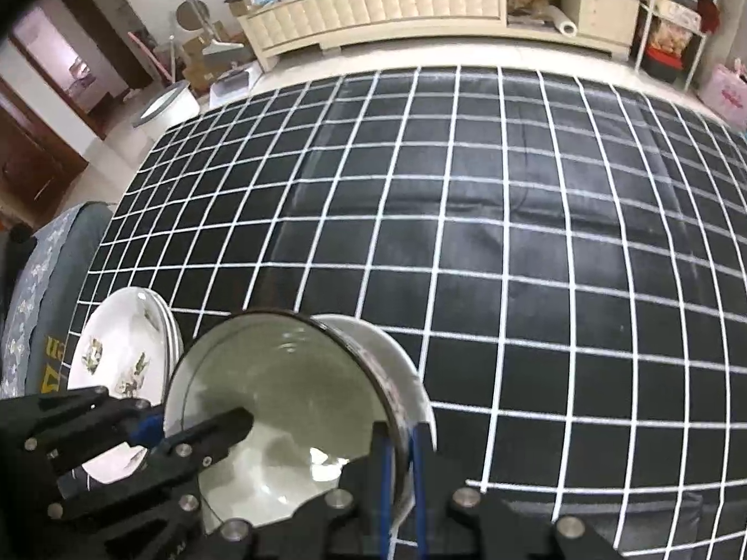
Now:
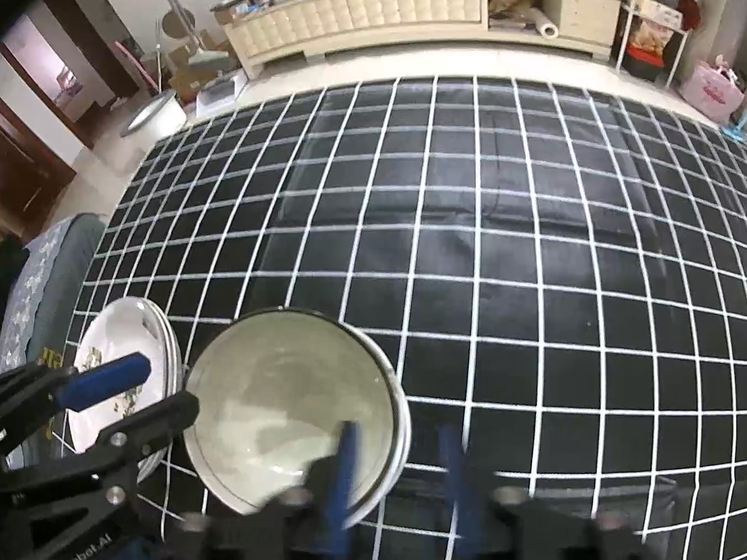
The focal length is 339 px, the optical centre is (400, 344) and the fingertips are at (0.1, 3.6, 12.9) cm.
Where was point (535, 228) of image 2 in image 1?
[566, 224]
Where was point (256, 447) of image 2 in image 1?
[259, 455]
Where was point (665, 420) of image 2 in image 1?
[694, 433]
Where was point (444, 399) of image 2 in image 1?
[469, 405]
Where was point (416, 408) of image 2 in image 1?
[440, 415]
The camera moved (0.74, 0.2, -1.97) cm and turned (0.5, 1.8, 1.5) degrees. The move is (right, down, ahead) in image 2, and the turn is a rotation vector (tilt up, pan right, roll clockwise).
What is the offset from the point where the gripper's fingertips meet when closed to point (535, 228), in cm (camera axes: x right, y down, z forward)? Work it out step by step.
Same point in image 1: (566, 224)
Lens distortion: too large to triangulate
Depth ~ 25.8 cm
Right of the camera ~ 11.4 cm
Down from the camera ~ -9.8 cm
Offset = (right, down, depth) - fingertips = (11.4, -9.8, 25.8) - (0.1, 3.6, 12.9) = (11.3, -13.4, 12.9) cm
If I closed now, would that point be between the fingertips? no
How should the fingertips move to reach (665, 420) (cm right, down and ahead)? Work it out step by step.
Same point in image 1: (694, 433)
Lens distortion: too large to triangulate
Depth ~ 19.8 cm
Right of the camera ~ 20.5 cm
Down from the camera ~ 5.9 cm
Offset = (right, down, depth) - fingertips = (20.5, 5.9, 19.8) - (0.1, 3.6, 12.9) = (20.4, 2.3, 6.9) cm
If I closed now, would that point be between the fingertips? no
